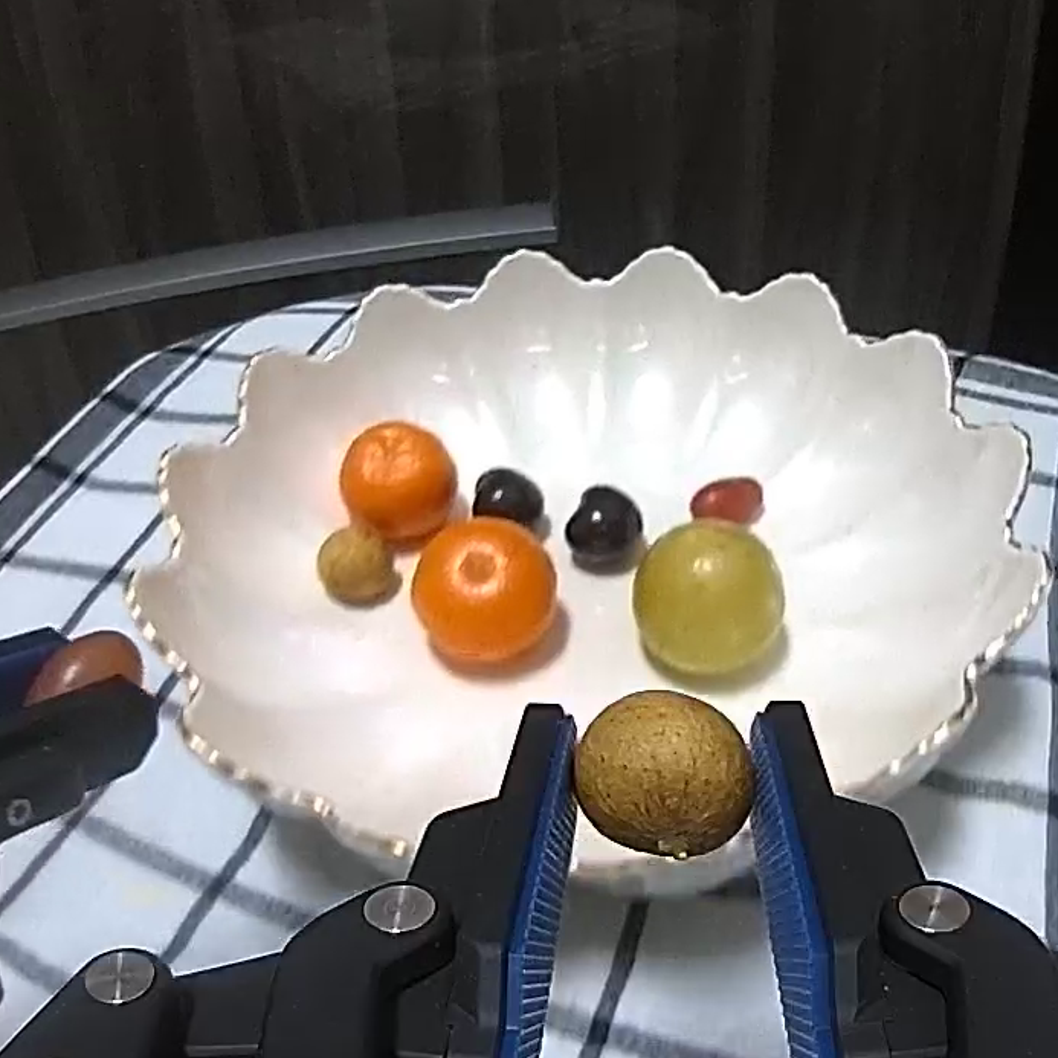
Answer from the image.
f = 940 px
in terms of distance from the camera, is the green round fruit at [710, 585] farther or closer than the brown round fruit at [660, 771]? Farther
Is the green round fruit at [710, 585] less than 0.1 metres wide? Yes
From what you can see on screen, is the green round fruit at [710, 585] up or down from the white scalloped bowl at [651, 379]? Down
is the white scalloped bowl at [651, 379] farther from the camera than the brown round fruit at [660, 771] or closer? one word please Farther
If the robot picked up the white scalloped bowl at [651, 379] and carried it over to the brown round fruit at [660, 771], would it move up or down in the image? Down
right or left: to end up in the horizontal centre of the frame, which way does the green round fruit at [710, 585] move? Left
